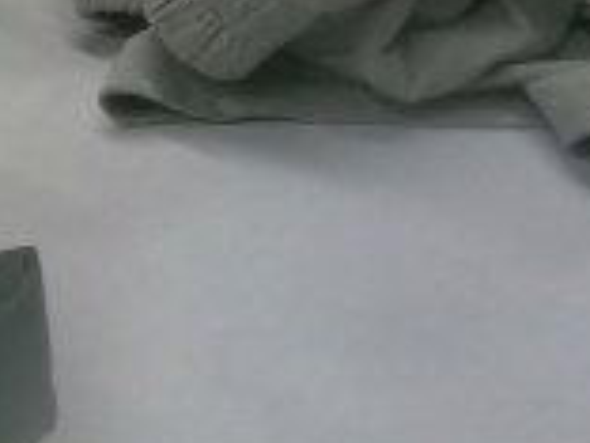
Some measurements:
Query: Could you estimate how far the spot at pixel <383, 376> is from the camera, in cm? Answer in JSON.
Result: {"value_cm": 16.8}
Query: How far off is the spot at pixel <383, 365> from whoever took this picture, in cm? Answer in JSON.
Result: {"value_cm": 17.0}
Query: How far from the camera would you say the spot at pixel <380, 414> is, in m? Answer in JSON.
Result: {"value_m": 0.161}
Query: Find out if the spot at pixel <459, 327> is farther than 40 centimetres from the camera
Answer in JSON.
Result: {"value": false}
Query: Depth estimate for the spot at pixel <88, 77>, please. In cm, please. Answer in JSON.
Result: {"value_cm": 26.8}
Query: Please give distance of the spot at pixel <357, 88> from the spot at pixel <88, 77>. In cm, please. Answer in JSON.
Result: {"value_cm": 8.6}
